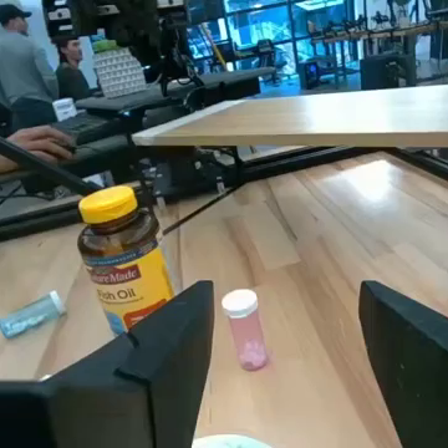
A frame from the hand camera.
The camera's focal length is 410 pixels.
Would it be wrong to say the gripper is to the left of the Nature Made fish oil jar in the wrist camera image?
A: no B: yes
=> B
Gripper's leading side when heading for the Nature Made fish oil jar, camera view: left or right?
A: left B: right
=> A
